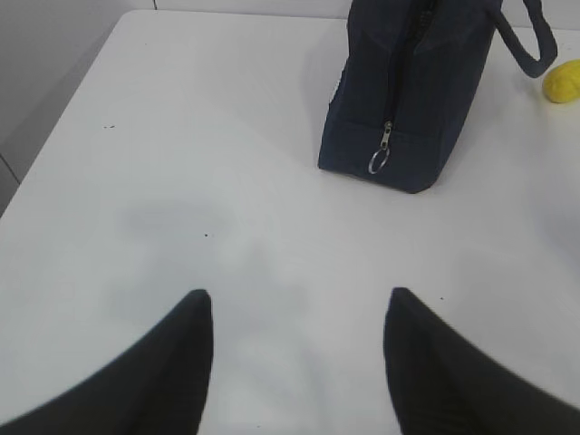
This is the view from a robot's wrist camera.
1. Which vertical line of a 3x3 composition grid lies closer to the bag at <418, 52>: left or right? Format: JSON
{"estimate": "right"}
2. Was the camera aimed too far right to have the bag at <418, 52> centred? Format: JSON
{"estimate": "no"}
3. If the zipper at <421, 14> were dragged vertically to the bottom of the photo, would the bottom-right quarter contain it? Format: JSON
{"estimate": "yes"}
